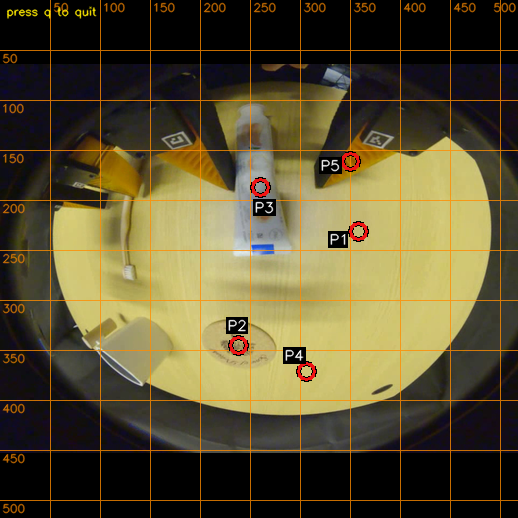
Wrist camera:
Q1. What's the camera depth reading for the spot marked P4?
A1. 0.209 m from the camera.

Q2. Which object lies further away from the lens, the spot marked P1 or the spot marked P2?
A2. The spot marked P2 is farther.

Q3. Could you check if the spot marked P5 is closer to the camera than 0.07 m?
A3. no

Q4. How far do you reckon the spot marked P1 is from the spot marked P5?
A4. Estimated: 0.087 m.

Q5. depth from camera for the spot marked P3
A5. Roughly 0.126 m from the viewpoint.

